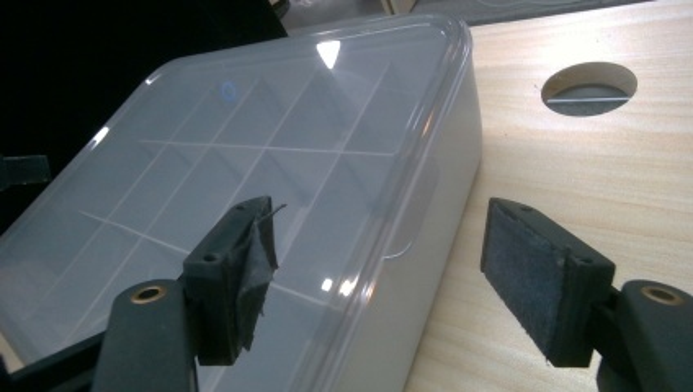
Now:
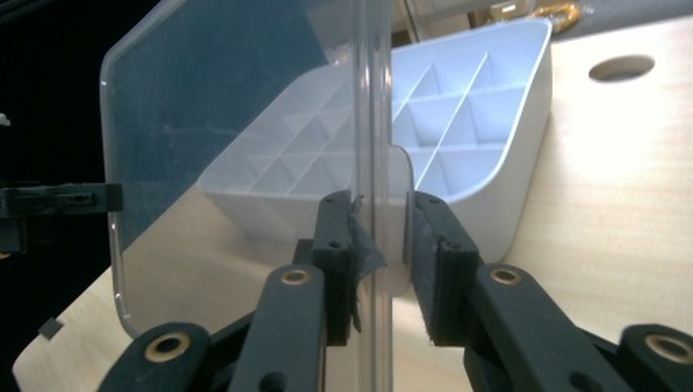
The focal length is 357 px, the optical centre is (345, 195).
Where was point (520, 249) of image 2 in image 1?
out of view
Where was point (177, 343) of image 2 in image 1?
on the gripper
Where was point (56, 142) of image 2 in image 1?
out of view
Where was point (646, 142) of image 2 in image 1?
hidden
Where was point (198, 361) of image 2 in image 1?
on the gripper
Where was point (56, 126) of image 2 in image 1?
out of view
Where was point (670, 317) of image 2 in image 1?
out of view
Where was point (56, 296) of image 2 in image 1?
out of view
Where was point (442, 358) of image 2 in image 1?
out of view
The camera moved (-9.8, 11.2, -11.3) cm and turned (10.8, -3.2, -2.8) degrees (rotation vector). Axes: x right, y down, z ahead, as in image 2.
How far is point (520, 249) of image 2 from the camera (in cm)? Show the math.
Same point in image 1: out of view, so can't triangulate
Depth ~ 24.5 cm
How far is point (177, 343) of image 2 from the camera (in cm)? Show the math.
Same point in image 1: it moves with the camera, so can't triangulate
Depth ~ 6.1 cm
